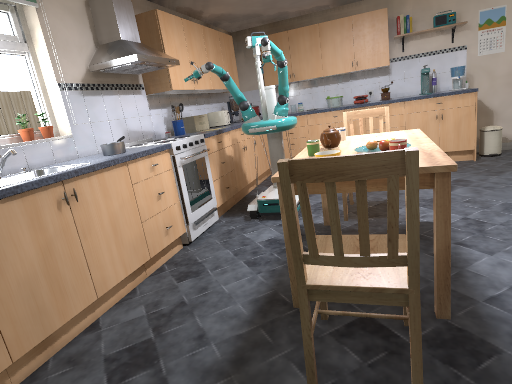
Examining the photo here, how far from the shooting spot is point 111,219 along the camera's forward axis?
80.68 inches

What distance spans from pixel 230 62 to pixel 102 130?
2.349m

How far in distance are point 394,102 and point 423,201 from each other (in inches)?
70.02

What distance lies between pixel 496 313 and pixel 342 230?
1.287m

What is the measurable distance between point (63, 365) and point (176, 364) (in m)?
0.601

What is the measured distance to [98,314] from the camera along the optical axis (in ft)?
6.584

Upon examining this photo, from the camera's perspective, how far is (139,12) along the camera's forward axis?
10.747 feet

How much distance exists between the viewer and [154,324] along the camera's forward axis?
1.858m

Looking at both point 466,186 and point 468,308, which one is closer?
point 468,308

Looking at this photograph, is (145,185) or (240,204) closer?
(145,185)

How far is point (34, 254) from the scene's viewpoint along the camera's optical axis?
158.7 cm

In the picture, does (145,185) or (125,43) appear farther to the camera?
(125,43)

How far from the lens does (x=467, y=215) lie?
2663mm

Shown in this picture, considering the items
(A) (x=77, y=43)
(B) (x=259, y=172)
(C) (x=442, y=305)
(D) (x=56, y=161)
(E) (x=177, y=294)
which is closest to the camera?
(C) (x=442, y=305)

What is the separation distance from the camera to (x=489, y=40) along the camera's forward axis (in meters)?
4.311

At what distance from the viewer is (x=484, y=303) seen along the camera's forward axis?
1625mm

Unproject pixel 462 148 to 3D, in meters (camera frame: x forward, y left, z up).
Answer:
(4.262, -2.670, 0.562)

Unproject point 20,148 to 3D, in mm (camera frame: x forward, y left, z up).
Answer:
(2115, 1511, 279)

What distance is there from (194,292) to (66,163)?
1226 millimetres

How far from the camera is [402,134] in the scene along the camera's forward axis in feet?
7.690

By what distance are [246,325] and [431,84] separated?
4.466 metres

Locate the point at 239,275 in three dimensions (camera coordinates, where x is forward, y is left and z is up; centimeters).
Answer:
(226.0, 11.3, -57.2)

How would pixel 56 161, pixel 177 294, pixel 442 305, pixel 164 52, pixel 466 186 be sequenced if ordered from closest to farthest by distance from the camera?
pixel 442 305, pixel 177 294, pixel 56 161, pixel 164 52, pixel 466 186
